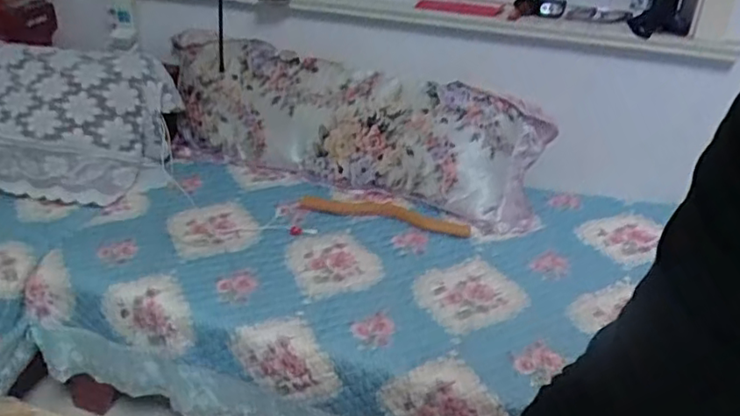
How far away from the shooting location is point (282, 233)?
1.370m

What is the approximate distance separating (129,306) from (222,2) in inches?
31.63

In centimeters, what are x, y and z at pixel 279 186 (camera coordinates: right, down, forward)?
(-22.5, -5.2, 153.9)

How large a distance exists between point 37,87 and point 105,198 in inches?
12.14

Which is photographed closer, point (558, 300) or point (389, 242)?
point (558, 300)

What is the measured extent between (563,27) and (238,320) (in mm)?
968

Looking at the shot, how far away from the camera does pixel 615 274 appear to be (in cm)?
121.6

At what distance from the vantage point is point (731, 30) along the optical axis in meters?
1.270

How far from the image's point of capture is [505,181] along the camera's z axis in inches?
55.54

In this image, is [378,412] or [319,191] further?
[319,191]

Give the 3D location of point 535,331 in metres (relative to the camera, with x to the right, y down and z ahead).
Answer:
(0.297, 0.222, 1.103)

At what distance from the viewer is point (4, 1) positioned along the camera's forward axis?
170.6cm

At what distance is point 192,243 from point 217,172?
1.154 ft

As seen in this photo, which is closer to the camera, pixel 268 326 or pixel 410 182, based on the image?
pixel 268 326

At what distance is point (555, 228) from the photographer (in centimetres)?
138.3

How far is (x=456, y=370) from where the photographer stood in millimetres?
1023

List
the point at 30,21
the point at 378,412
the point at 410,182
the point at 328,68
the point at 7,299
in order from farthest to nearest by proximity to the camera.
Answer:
1. the point at 30,21
2. the point at 328,68
3. the point at 410,182
4. the point at 7,299
5. the point at 378,412

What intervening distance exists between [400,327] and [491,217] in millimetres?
404

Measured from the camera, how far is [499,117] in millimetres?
1446

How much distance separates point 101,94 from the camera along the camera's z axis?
55.77 inches

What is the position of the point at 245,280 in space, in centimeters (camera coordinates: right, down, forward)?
(-24.7, 14.4, 122.0)

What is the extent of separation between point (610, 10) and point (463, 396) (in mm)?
971

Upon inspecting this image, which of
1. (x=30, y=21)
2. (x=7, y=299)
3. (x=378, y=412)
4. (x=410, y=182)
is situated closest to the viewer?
(x=378, y=412)
